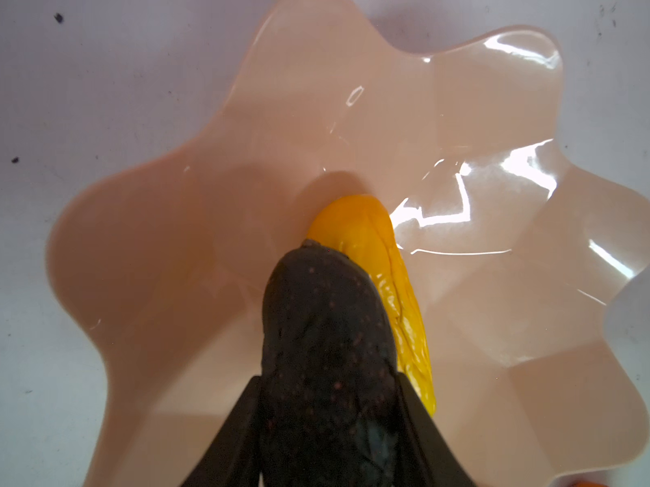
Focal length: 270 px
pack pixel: not in frame
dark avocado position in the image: (327,328)
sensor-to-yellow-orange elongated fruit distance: 12cm
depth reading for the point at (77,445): 14cm
